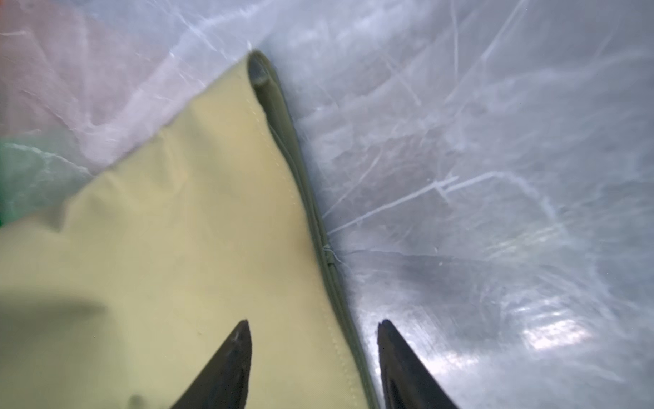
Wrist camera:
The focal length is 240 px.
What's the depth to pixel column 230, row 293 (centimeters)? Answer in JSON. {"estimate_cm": 15.1}
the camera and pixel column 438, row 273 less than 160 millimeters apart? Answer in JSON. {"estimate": true}
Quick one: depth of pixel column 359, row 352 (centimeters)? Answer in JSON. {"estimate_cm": 13.0}
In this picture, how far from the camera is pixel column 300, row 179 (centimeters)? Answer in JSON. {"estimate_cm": 13.0}
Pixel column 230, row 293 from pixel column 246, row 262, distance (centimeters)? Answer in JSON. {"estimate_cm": 2.4}
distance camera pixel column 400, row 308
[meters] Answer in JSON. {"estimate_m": 0.120}
